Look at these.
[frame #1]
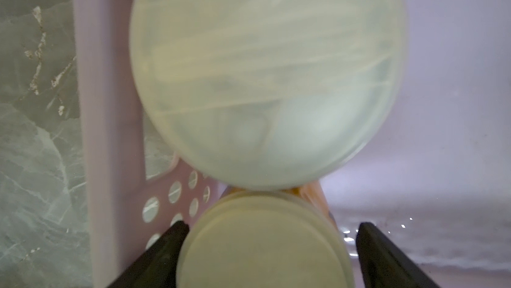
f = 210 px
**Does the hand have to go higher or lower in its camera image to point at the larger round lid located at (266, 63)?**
up

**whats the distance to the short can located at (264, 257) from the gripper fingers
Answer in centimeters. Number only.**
2.8

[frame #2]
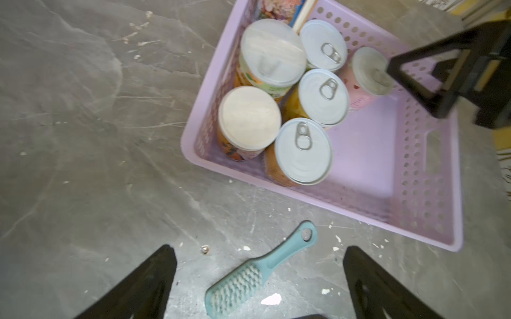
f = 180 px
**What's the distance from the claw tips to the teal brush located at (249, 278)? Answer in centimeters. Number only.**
14.8

